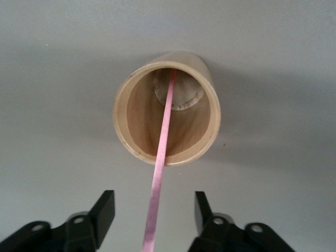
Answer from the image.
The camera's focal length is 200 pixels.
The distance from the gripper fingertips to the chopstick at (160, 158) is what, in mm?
Around 37 mm
